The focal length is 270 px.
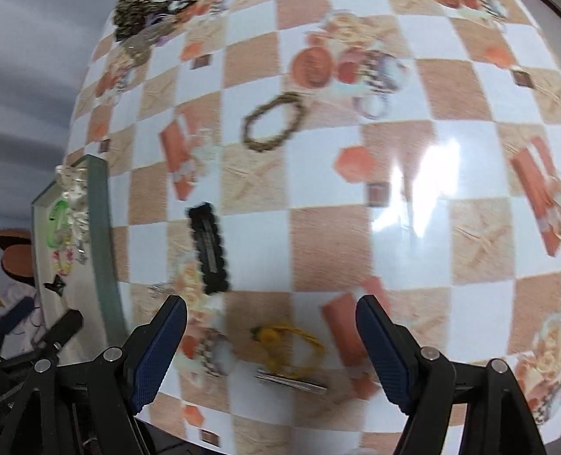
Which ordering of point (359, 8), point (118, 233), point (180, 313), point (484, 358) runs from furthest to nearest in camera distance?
1. point (118, 233)
2. point (359, 8)
3. point (484, 358)
4. point (180, 313)

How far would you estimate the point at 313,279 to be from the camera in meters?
0.206

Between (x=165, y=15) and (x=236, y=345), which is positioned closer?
(x=236, y=345)

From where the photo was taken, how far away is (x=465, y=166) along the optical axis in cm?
17.2

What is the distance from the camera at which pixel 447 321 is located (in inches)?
6.65

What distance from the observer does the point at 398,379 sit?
68 mm

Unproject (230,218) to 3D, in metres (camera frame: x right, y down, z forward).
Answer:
(-0.044, -0.008, 0.232)

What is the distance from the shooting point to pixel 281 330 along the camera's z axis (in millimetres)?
210

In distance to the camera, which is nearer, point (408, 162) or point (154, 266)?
point (408, 162)

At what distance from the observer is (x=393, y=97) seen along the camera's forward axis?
0.635 ft

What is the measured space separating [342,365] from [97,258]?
276 millimetres

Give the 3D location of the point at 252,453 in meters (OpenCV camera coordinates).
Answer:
(-0.026, 0.239, 0.206)

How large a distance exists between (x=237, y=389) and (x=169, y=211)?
0.188 metres

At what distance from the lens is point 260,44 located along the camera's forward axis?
23.8 centimetres

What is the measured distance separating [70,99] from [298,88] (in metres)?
0.517

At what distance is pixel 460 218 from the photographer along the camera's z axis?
0.172m

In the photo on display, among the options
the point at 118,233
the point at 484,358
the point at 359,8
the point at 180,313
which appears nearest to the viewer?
the point at 180,313

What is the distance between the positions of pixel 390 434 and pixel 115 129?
471 mm

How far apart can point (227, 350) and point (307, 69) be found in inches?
10.72

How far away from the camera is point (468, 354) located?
0.521 ft

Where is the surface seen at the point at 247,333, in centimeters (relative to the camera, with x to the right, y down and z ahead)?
(-2.8, 9.3, 22.0)

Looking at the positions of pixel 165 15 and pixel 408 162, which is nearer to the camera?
pixel 408 162

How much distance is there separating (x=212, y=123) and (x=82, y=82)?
37.9 cm
